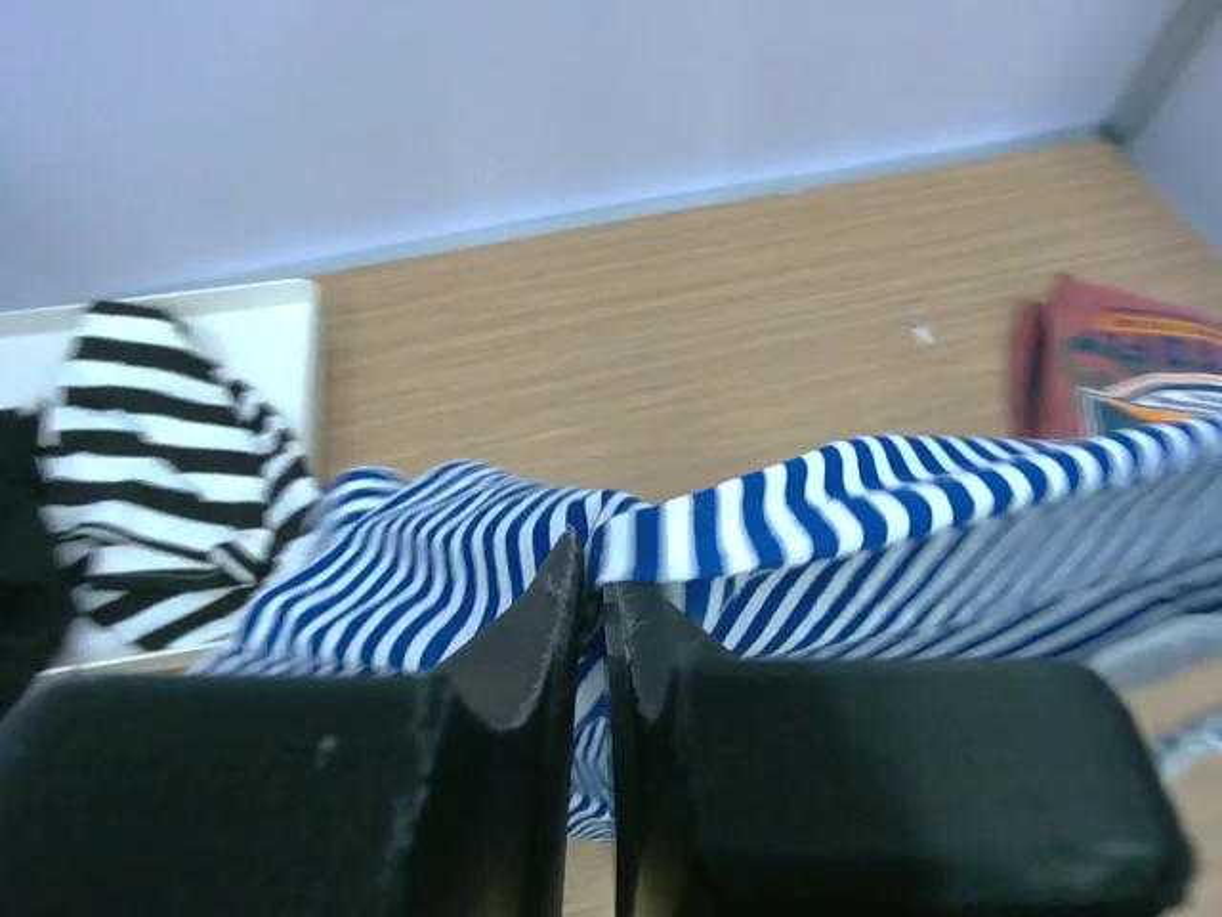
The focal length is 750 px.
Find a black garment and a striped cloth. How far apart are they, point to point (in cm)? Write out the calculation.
Black garment: at (35, 606), depth ≈ 42.3 cm
Striped cloth: at (180, 486), depth ≈ 48.8 cm
Offset in the image plane ≈ 8.1 cm
Depth offset = 48.8 − 42.3 = 6.5 cm
Total distance = √(offset in the image plane² + depth offset²) = √(8.1² + 6.5²) = 10.4 cm
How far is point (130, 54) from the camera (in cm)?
49.4
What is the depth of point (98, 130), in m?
0.529
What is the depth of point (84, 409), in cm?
50.8
